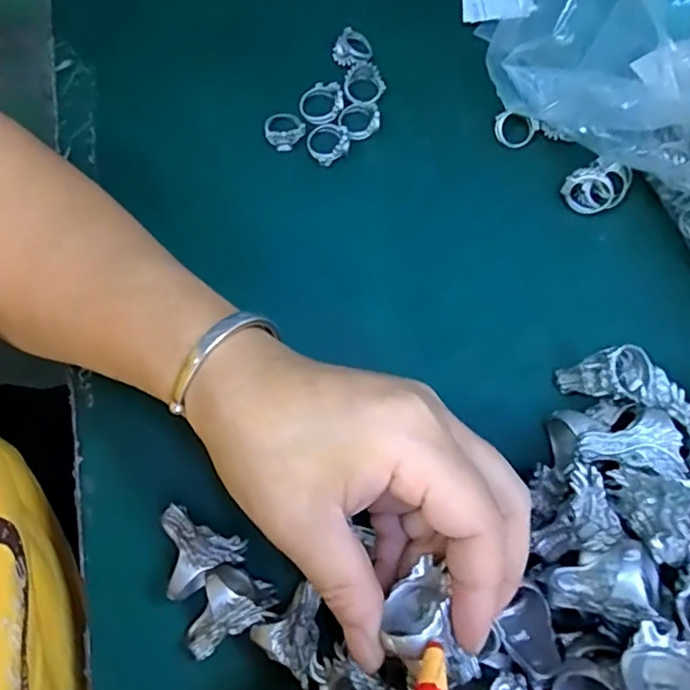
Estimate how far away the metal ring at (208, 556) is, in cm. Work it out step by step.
Opposite edges: (174, 503), (174, 601)
True span ≈ 4.2 cm
Span in the image = 601 − 503 = 98 px
Focal length ≈ 600 px
Depth = focal length × true span / span in the image = 600 × 4.2 / 98 = 25.7 cm
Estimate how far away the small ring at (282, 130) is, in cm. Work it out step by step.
Opposite edges: (263, 131), (306, 131)
True span ≈ 2.3 cm
Span in the image = 306 − 263 = 43 px
Depth = focal length × true span / span in the image = 600 × 2.3 / 43 = 32.1 cm
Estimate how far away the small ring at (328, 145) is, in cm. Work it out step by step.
Opposite edges: (305, 145), (350, 145)
True span ≈ 2.4 cm
Span in the image = 350 − 305 = 45 px
Depth = focal length × true span / span in the image = 600 × 2.4 / 45 = 32.0 cm
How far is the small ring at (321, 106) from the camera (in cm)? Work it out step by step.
Opposite edges: (298, 104), (344, 104)
True span ≈ 2.5 cm
Span in the image = 344 − 298 = 46 px
Depth = focal length × true span / span in the image = 600 × 2.5 / 46 = 32.6 cm
